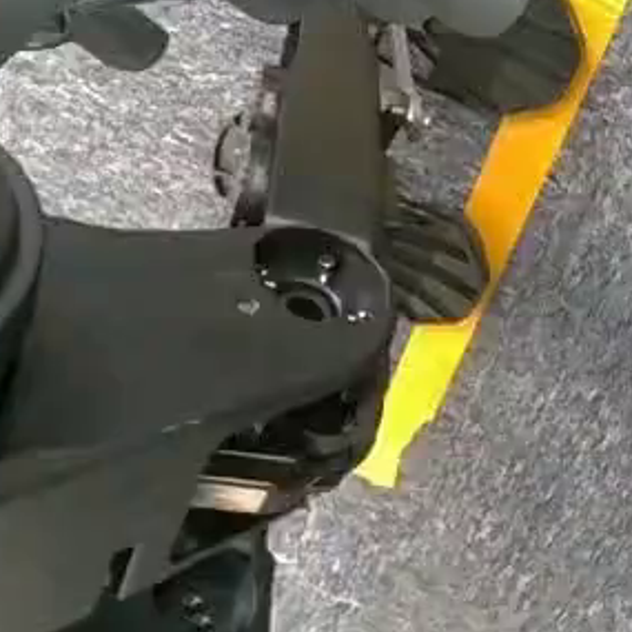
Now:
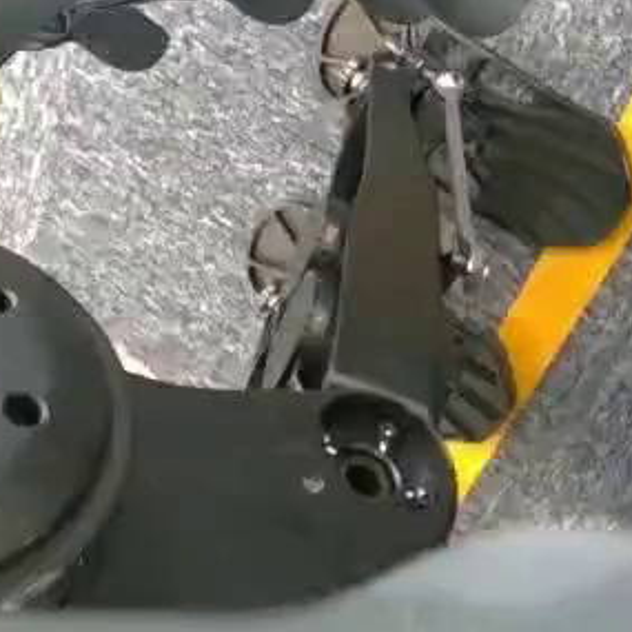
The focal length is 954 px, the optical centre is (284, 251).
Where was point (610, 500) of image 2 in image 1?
[592, 363]
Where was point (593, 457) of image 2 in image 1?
[570, 323]
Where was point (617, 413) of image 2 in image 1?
[589, 275]
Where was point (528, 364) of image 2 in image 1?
[498, 239]
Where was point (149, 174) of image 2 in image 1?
[107, 99]
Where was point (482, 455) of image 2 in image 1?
[462, 336]
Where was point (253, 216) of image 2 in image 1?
[215, 126]
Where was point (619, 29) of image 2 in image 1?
out of view
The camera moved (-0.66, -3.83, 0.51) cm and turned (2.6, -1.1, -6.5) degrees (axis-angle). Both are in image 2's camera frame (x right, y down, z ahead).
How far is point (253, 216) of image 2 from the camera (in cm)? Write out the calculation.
In image 1: (215, 126)
Lens distortion: small
Corrected for the turn = (215, 126) rotated by (-2.6, 1.1, 6.5) degrees = (246, 164)
Disparity in y = 164 - 216 = -52 px
Pixels from centre = 164 - 251 = -87 px
Depth = (focal length * move down - pixels from centre * move ahead) / disparity = (954 * (-3.83) - (-87) * 0.51) / (-52) = (-3653.82 - (-44.37)) / (-52) = -3609.45 / (-52) = 69.4 cm
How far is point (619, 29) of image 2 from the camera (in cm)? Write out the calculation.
In image 1: out of view, so can't triangulate
Estimated depth: about 52.2 cm
